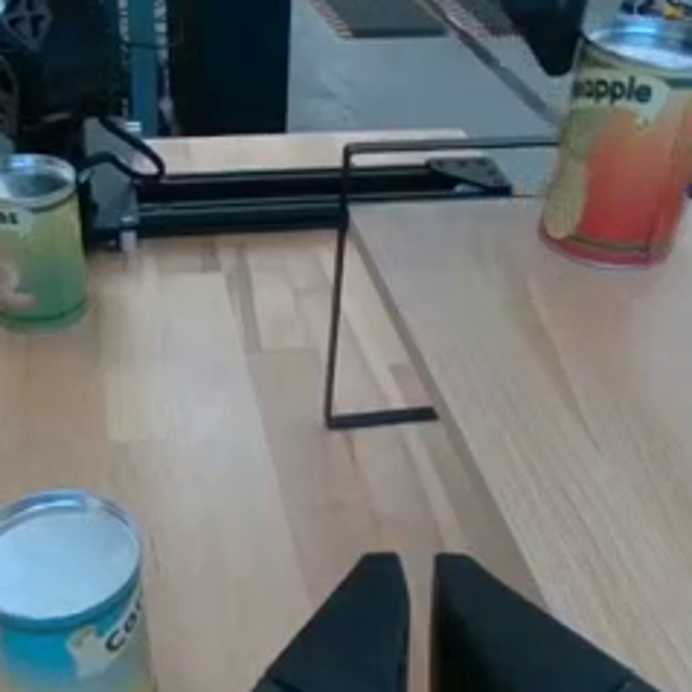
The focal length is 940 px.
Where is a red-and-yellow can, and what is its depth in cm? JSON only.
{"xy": [635, 141], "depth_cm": 43.6}
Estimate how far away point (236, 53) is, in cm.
250.3
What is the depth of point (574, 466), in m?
0.35
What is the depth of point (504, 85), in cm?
345.8
